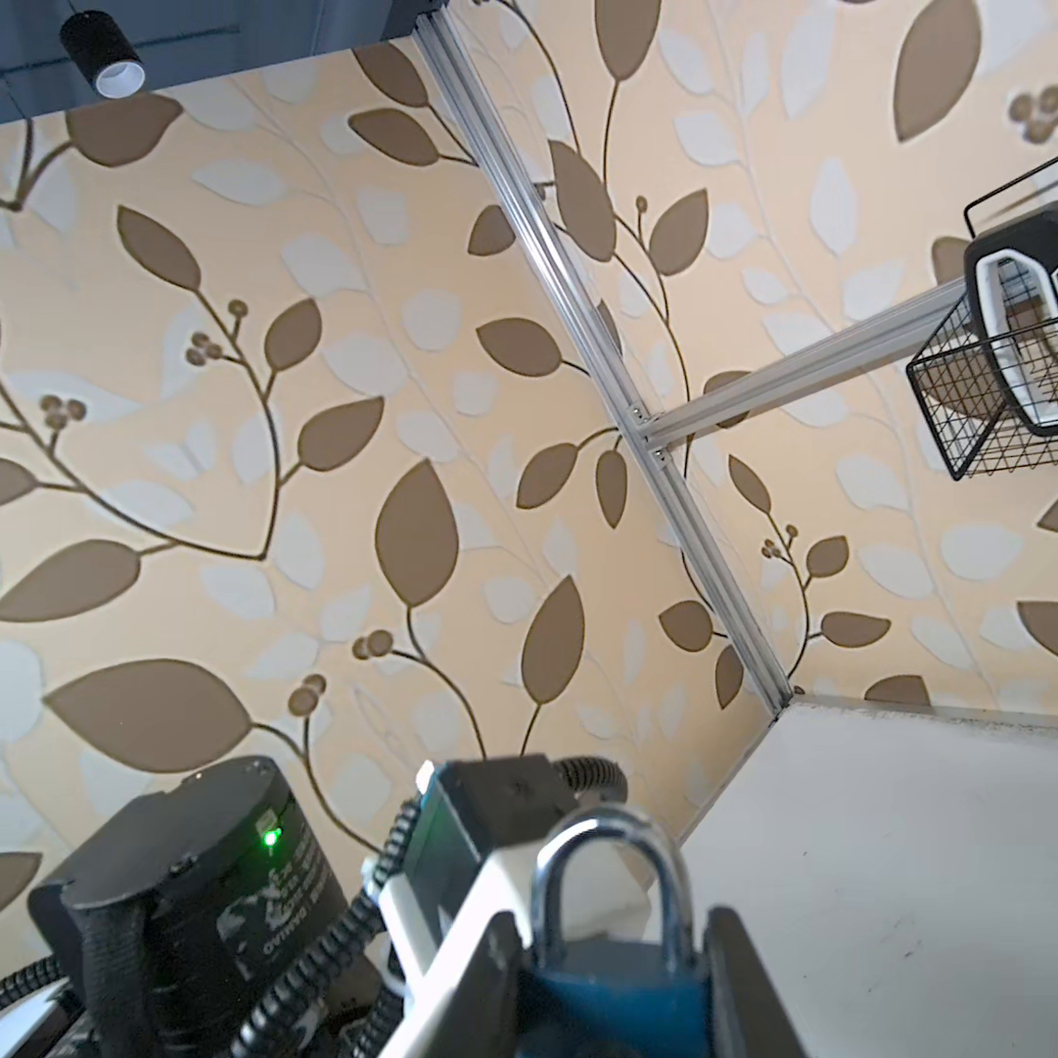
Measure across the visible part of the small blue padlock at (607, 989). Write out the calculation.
Actual size ≈ 2.2 cm
Edges: (522, 989), (708, 989)
Size in pixels = 708 - 522 = 186 px
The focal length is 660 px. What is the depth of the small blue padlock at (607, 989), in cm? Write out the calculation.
Distance = focal length × actual size / size in pixels = 660 × 2.2 / 186 = 7.8 cm
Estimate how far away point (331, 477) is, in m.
0.70
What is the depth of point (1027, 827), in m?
0.59
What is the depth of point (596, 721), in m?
0.85
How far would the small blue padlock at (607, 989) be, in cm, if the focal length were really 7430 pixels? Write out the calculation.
Distance = focal length × actual size / size in pixels = 7430 × 2.2 / 186 = 87.9 cm
